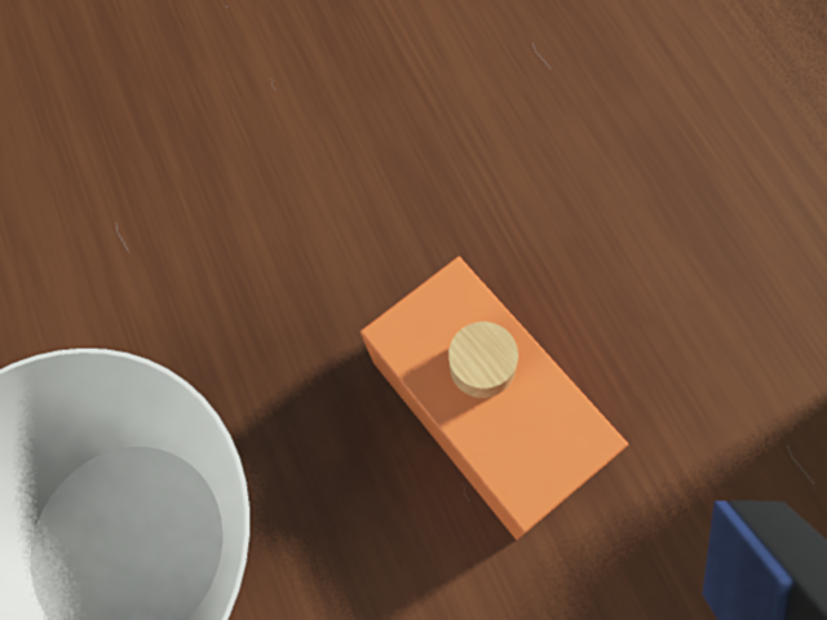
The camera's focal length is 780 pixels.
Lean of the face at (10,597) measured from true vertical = 27°
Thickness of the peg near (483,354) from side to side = 0.019 m
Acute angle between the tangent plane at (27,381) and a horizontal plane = 71°
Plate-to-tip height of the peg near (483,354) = 0.012 m
